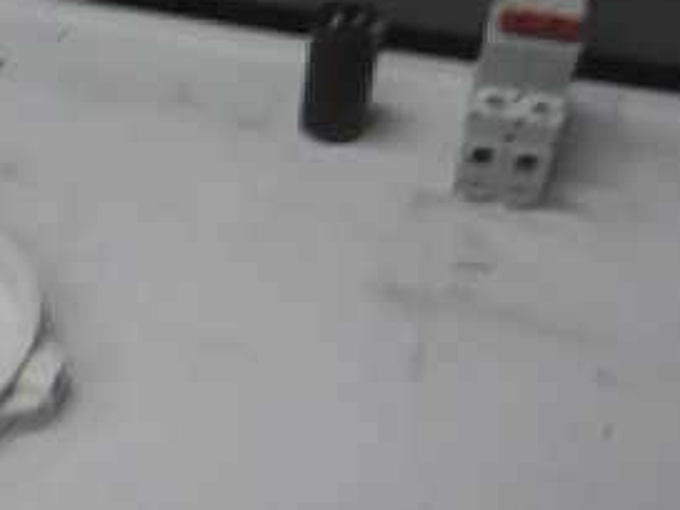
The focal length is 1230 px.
Taking depth into account, the spot at (128, 108) and the spot at (526, 113) are 173 mm apart.
Measured point to point, the spot at (593, 183) and the spot at (363, 46) are 114 mm apart.
The range from the camera to the spot at (363, 46) is 507 mm.
